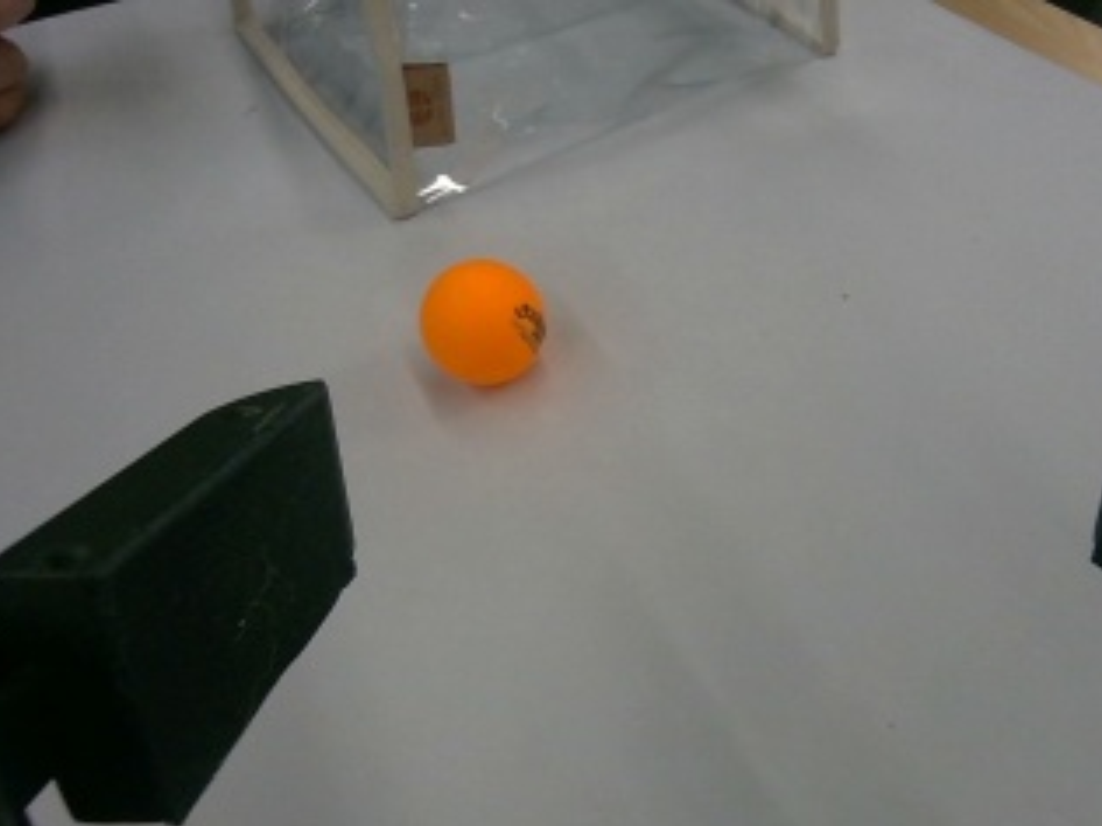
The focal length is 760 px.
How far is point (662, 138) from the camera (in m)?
0.348
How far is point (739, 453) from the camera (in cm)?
24.0
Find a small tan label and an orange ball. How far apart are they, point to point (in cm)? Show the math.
Small tan label: at (428, 78), depth ≈ 28.4 cm
Orange ball: at (481, 306), depth ≈ 23.2 cm
Difference across the image ≈ 9.9 cm
Depth difference = 28.4 - 23.2 = 5.2 cm
Total distance = sqrt(difference across the image^2 + depth difference^2) = sqrt(9.9^2 + 5.2^2) = 11.2 cm
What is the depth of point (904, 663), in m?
0.199
